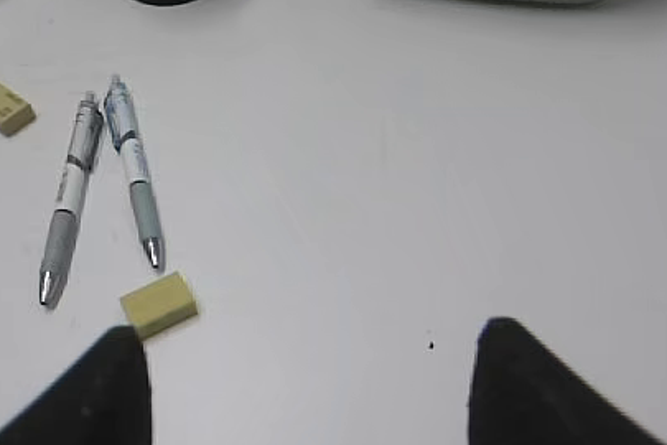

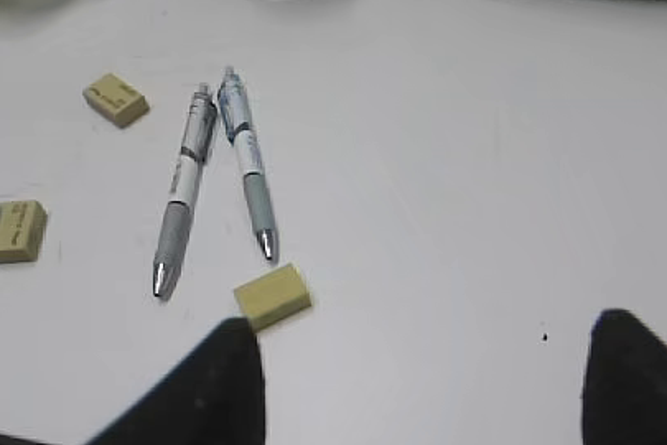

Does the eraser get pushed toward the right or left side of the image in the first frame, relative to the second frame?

left

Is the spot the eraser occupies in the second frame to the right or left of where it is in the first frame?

right

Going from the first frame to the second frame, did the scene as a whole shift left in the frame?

no

